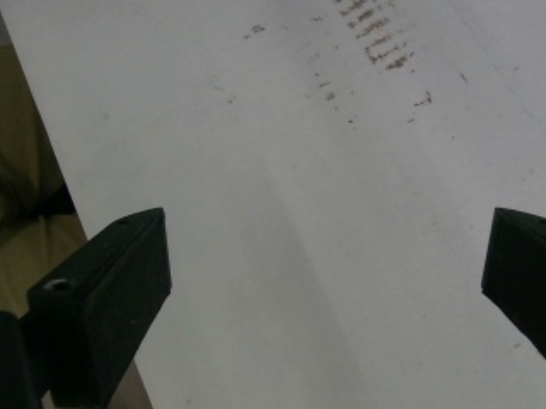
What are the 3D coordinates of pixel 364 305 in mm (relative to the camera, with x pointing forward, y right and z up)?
(223, 56, -62)

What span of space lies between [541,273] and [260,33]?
0.247 m

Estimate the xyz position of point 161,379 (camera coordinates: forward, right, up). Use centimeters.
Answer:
(21.9, -6.5, -10.2)

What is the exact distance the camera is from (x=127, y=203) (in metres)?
0.244

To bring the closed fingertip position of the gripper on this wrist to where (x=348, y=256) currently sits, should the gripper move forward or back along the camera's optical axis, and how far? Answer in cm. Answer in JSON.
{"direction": "forward", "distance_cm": 11.8}

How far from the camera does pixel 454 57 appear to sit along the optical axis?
0.843 ft

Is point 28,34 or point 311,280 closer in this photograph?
point 311,280

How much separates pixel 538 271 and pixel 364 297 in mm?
154

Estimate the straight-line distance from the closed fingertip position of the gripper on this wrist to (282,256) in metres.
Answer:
0.123

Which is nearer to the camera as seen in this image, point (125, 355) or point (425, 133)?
point (125, 355)

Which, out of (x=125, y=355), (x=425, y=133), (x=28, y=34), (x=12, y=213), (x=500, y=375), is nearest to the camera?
(x=125, y=355)

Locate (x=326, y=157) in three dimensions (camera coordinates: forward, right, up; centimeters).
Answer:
(24.4, 3.6, 3.1)

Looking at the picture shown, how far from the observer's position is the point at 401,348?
0.216m

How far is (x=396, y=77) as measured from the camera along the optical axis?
0.255 meters

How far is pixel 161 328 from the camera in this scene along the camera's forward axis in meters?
0.226

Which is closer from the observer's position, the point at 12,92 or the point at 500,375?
the point at 500,375

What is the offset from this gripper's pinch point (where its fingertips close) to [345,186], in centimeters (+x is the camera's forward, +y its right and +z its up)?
(12.8, 3.3, 1.8)

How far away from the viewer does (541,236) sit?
0.075 meters

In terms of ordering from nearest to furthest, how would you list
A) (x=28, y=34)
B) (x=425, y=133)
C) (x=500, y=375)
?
(x=500, y=375) < (x=425, y=133) < (x=28, y=34)

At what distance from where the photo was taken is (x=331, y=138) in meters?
0.247

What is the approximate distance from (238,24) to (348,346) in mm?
233

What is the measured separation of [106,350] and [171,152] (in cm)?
19.5

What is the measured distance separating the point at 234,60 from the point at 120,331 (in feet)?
0.749

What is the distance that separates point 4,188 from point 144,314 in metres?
0.413

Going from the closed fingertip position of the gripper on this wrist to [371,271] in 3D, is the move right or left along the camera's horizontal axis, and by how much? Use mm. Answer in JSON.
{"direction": "right", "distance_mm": 46}

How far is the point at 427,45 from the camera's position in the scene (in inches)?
10.23

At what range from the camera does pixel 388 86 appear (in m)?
0.254
